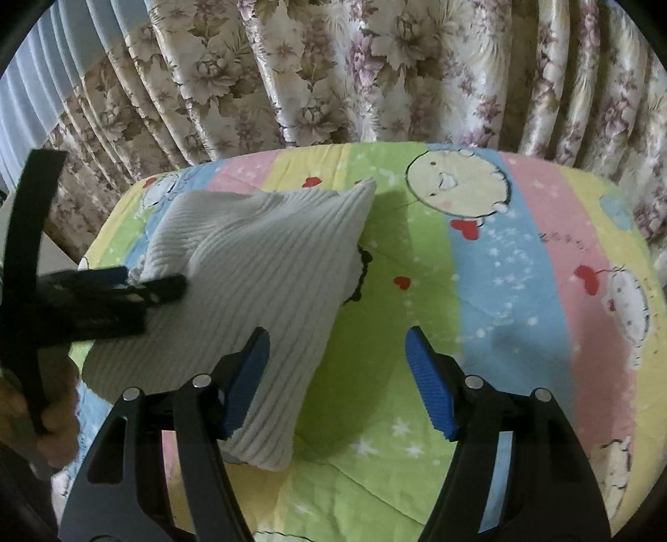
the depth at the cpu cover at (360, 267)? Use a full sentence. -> I can't tell, because I don't see any cpu cover.
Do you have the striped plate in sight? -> no
